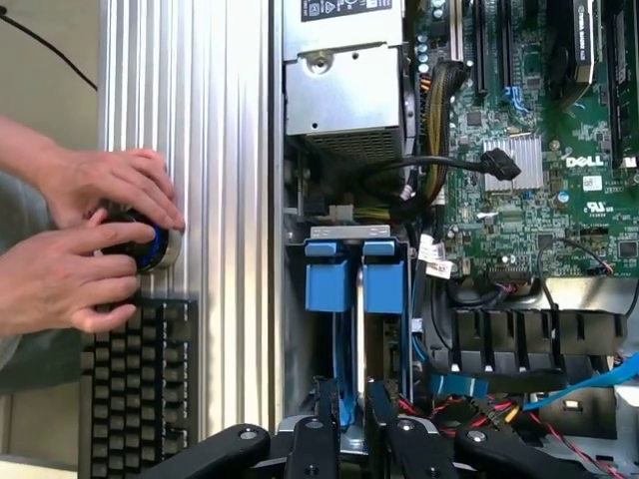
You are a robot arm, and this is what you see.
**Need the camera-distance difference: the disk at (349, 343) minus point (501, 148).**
-0.089 metres.

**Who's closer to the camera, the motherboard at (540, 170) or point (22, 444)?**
The motherboard at (540, 170).

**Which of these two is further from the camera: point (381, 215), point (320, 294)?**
Point (381, 215).

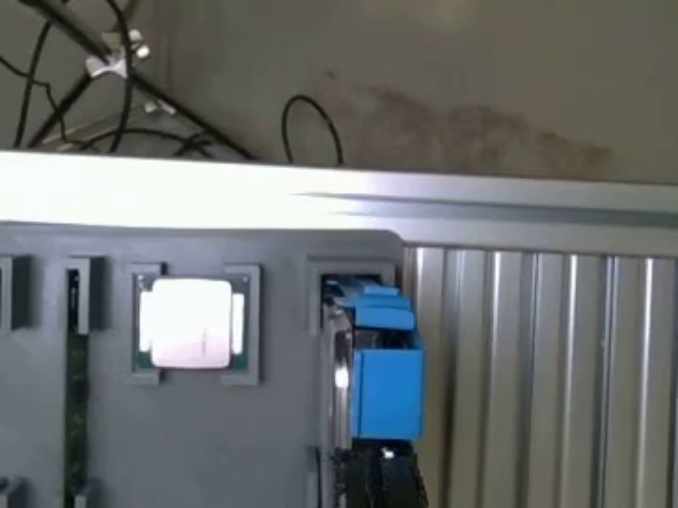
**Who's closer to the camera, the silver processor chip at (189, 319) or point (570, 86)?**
The silver processor chip at (189, 319).

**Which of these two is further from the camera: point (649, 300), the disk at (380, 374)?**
Point (649, 300).

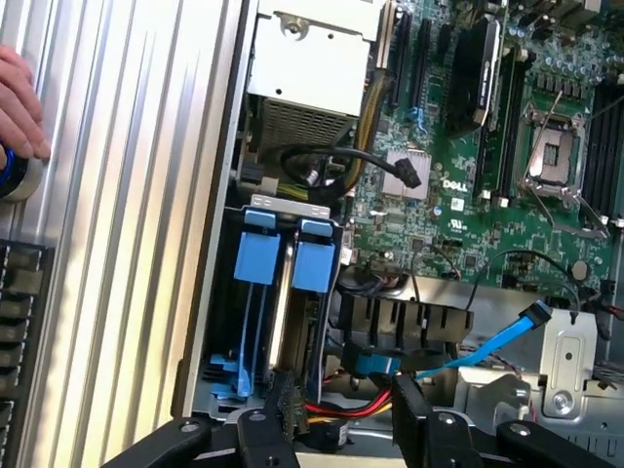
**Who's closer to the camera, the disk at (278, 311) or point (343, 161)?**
The disk at (278, 311).

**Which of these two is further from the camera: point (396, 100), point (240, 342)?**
Point (396, 100).

